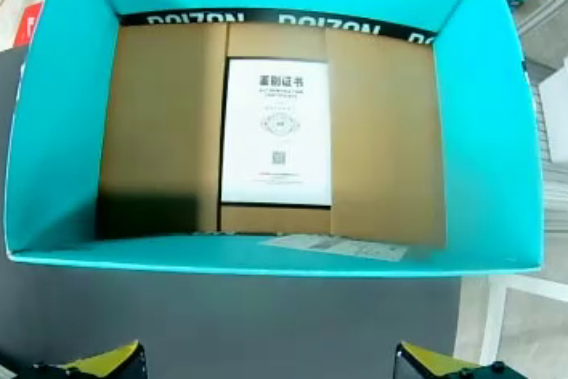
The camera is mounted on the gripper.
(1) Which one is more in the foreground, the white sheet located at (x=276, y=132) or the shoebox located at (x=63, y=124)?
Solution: The shoebox
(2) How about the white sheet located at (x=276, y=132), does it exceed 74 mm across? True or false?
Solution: True
